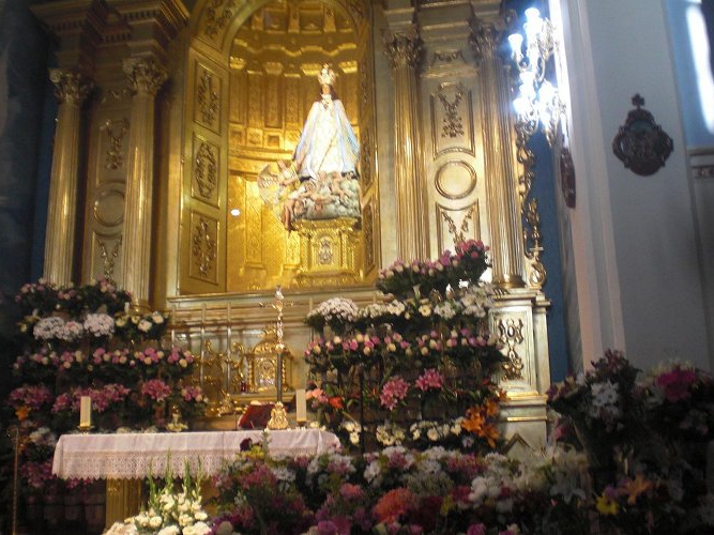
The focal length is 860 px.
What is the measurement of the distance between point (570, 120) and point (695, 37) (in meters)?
1.10

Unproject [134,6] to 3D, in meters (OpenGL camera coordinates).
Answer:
(-2.71, 3.17, -10.40)

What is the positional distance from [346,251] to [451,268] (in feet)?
8.72

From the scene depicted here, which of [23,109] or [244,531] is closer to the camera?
[244,531]

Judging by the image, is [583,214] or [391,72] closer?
[583,214]

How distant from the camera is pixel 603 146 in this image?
5.78 m

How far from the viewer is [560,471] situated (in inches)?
140

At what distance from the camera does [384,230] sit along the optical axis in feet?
31.0

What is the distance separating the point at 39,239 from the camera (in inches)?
403

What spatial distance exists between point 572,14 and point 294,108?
5.77m

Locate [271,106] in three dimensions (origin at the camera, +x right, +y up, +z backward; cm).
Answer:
(-116, 217, -1154)

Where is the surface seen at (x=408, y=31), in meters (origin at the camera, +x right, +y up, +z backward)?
(0.59, 2.70, -9.80)

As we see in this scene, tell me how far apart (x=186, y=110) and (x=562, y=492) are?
810cm

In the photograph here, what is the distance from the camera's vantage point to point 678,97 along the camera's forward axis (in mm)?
5757

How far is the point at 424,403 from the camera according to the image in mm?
7453

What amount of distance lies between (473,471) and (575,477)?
87 cm

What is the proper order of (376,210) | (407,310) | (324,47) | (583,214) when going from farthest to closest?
(324,47) > (376,210) > (407,310) > (583,214)

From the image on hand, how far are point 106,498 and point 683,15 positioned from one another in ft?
20.8

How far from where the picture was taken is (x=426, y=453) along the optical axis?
4.70m

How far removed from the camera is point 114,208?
10.1m

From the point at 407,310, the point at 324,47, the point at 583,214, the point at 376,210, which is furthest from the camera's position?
the point at 324,47

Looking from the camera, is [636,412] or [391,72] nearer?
[636,412]

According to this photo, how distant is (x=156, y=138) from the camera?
10366 mm
